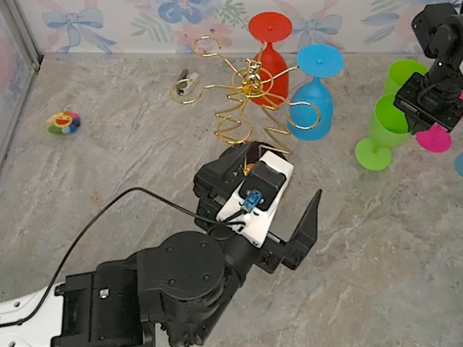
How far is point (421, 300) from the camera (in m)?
0.868
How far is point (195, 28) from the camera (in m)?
1.205
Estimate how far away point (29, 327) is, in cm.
43.0
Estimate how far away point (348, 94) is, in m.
1.166
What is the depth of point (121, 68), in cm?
121.1
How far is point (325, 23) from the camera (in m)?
1.201
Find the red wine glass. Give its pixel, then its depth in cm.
(268, 28), 85.4 cm
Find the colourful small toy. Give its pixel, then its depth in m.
(63, 123), 1.086 m
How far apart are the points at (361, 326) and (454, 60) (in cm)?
47.2
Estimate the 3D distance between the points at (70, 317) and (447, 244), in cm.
73.4
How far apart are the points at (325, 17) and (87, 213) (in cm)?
68.9
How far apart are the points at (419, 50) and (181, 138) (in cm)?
65.3
